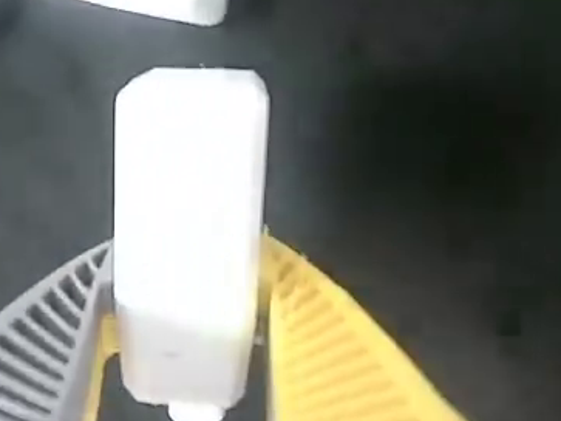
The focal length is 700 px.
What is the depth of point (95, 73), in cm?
17.4
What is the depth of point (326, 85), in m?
0.153
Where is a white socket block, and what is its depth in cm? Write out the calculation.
Pixel: (190, 135)
Edges: (115, 243), (259, 250)
Apparent size = sqrt((259 - 115)**2 + (250 - 243)**2) = 144 px
Real size ~ 2.3 cm
Depth = focal length * real size / apparent size = 700 * 2.3 / 144 = 11.2 cm
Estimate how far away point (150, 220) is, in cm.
10.8
